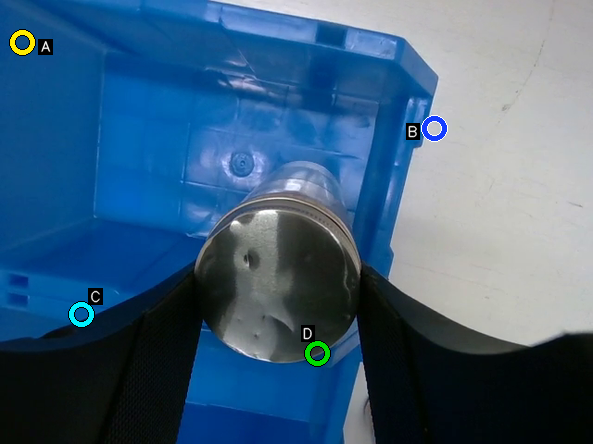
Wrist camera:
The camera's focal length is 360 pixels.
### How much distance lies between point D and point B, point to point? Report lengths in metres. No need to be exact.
It's about 0.21 m.

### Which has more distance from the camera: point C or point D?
That would be point C.

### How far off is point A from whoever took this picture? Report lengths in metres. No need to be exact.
Maybe 0.19 m.

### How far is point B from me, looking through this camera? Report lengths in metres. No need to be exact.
Roughly 0.27 m from the viewpoint.

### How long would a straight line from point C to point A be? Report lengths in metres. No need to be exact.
Just about 0.15 m.

